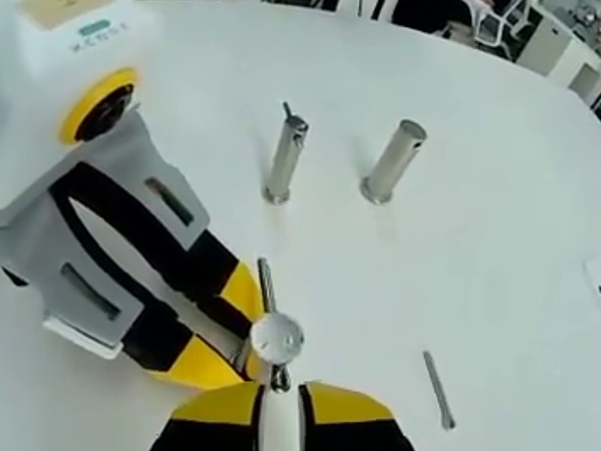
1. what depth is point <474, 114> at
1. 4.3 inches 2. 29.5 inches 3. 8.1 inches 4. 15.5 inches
4
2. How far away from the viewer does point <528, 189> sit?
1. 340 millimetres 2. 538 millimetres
1
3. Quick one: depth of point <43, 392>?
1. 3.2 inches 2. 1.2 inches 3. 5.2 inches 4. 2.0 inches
3
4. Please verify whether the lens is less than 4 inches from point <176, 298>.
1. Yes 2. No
2
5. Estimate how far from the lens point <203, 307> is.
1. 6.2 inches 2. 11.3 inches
1
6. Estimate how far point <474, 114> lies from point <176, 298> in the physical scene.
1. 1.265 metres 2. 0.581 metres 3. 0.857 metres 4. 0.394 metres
4
